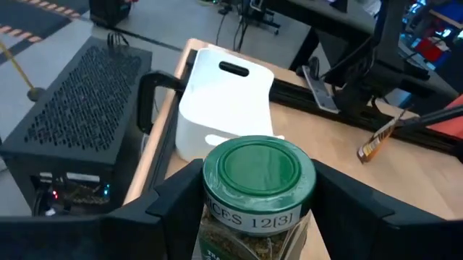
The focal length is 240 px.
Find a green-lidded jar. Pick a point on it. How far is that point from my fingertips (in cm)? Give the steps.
Where the fingertips would meet: at (255, 173), depth ≈ 11.0 cm
Green-lidded jar: at (259, 170), depth ≈ 8.8 cm
Ahead = object depth - fingertip depth = 8.8 - 11.0 = -2.2 cm
Right of the fingertips ≈ 0.0 cm
Down from the fingertips ≈ -0.5 cm
Total distance = sqrt(ahead^2 + right^2 + down^2) = sqrt((-2.2)^2 + 0.0^2 + (-0.5)^2) = 2.3 cm
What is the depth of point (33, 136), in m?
0.553
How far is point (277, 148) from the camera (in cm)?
9.7
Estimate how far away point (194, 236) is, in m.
0.086
